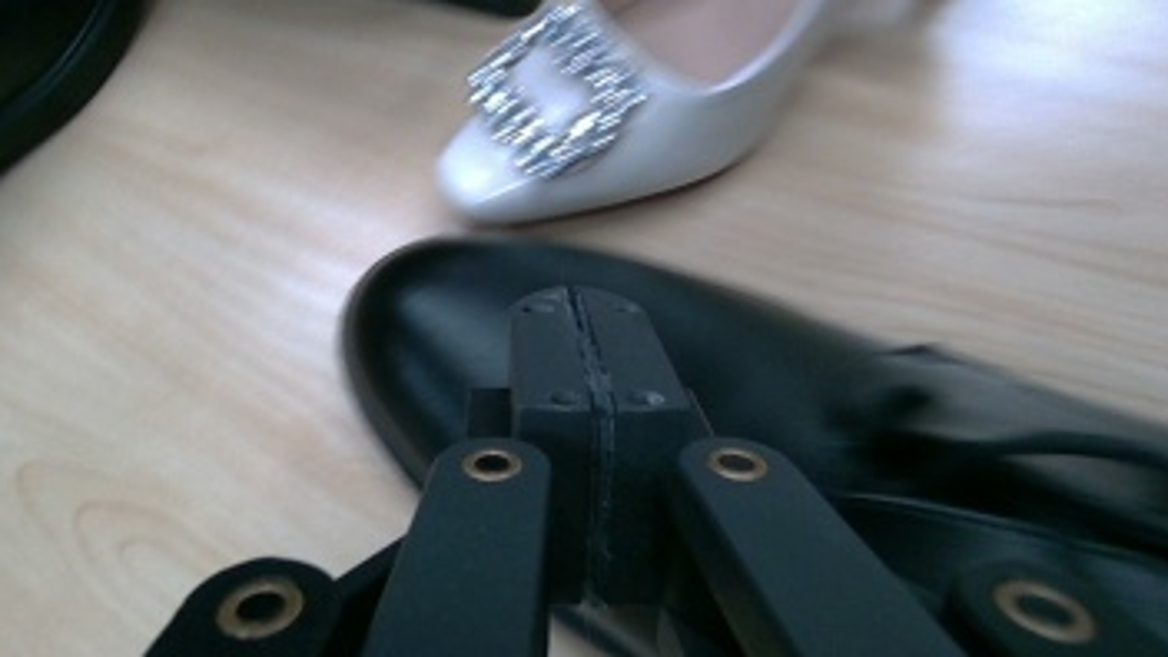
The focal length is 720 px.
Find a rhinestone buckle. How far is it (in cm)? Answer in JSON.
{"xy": [555, 150], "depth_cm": 20.9}
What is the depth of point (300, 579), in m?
0.061
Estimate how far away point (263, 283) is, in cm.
25.2
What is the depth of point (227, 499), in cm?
21.9
